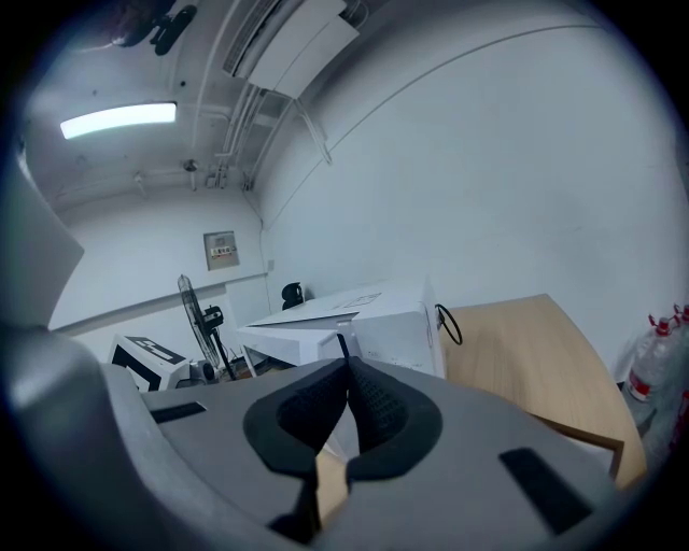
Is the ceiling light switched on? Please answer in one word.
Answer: Yes
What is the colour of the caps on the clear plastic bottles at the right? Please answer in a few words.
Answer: Red
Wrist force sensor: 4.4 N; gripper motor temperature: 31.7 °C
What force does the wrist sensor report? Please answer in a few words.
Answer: 4.4 N
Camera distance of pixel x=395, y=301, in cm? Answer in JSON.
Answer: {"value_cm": 22.9}
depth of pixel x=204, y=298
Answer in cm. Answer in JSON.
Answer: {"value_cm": 208.4}
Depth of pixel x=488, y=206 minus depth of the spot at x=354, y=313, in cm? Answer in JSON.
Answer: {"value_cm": 42.2}
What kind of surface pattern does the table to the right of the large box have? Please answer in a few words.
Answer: Light wood grain
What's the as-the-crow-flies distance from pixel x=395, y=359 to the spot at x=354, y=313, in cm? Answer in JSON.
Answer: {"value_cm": 8.3}
